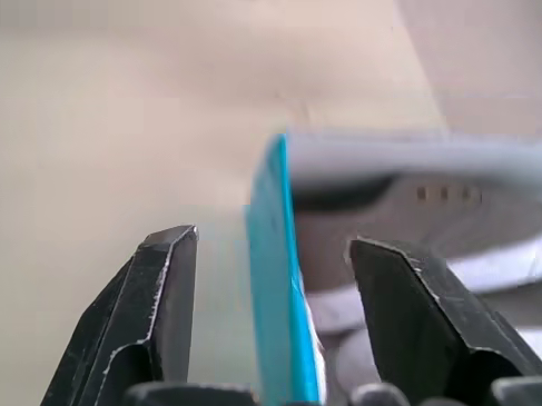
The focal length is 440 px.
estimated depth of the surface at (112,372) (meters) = 0.057
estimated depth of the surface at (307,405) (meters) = 0.058
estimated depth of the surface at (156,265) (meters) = 0.073
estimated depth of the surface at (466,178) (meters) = 0.230
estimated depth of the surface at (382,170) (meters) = 0.214
